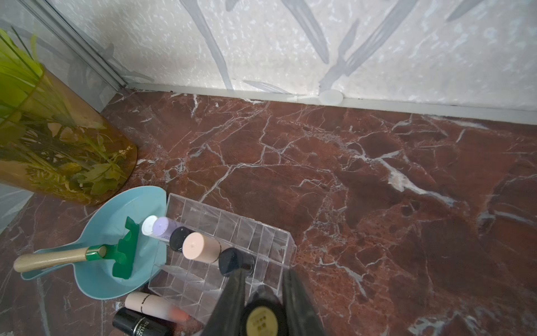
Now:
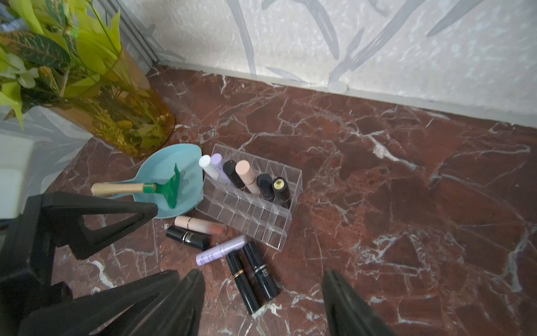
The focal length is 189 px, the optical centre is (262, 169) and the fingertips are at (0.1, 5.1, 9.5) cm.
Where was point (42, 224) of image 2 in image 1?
out of view
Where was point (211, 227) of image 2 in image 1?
[173, 311]
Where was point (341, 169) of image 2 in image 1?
[347, 211]
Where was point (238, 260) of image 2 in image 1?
out of view
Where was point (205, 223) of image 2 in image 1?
[164, 306]
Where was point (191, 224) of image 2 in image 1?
[146, 307]
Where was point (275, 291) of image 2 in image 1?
out of view
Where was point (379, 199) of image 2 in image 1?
[407, 256]
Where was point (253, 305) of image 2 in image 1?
out of view
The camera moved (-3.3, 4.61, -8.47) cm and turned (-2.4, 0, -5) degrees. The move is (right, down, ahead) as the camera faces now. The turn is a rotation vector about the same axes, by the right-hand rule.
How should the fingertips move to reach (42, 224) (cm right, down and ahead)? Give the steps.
Same point in image 1: out of view, so can't triangulate
Depth by eye ≈ 13.9 cm
Right of the camera ≈ -16.2 cm
Down from the camera ≈ 3.8 cm
Offset = (right, down, depth) − fingertips = (-16.2, 3.8, 13.9) − (0.1, 5.1, 9.5) = (-16.3, -1.3, 4.4) cm
Would closing now pinch that exact spot? no
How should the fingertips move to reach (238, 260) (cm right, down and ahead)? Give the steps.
Same point in image 1: out of view, so can't triangulate
Depth by eye ≈ 27.9 cm
Right of the camera ≈ -3.4 cm
Down from the camera ≈ 12.5 cm
Offset = (right, down, depth) − fingertips = (-3.4, 12.5, 27.9) − (0.1, 5.1, 9.5) = (-3.5, 7.4, 18.4) cm
Would closing now pinch that exact spot? no
